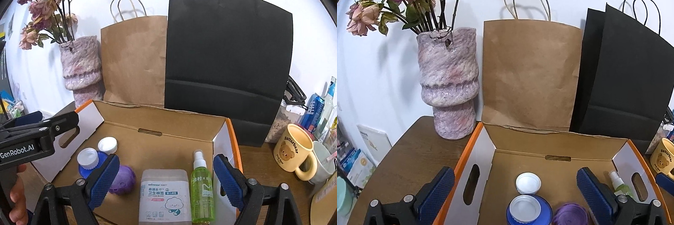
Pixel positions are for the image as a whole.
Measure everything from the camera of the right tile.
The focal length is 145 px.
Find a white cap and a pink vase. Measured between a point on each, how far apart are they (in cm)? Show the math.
White cap: at (528, 183), depth ≈ 21.9 cm
Pink vase: at (448, 81), depth ≈ 22.6 cm
Gap across the image ≈ 21.7 cm
Depth gap = 22.6 − 21.9 = 0.7 cm
Distance = √(gap across the image² + depth gap²) = √(21.7² + 0.7²) = 21.7 cm
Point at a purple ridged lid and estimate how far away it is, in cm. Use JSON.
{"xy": [570, 218], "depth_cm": 16.2}
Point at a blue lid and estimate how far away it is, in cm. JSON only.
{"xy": [539, 223], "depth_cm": 16.2}
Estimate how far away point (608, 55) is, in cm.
18.8
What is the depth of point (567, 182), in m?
0.24
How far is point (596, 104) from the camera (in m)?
0.24
